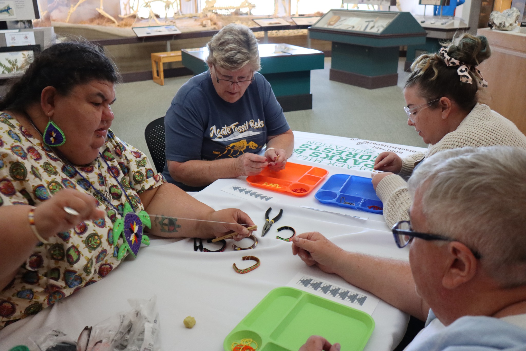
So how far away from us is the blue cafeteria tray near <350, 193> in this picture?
roughly 2.23 m

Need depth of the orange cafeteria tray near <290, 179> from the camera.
roughly 2.36 m

